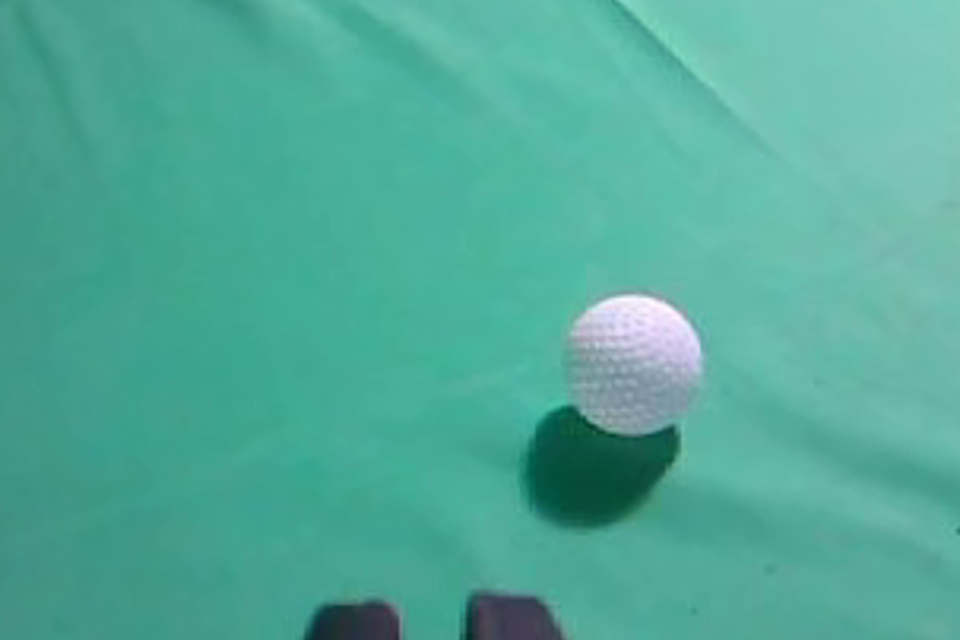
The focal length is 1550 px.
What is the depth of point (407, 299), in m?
0.510
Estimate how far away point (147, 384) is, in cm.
49.0
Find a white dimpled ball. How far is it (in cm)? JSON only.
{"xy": [632, 353], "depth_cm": 43.0}
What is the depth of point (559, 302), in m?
0.502
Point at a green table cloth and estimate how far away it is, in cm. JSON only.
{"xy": [96, 296], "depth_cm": 52.6}
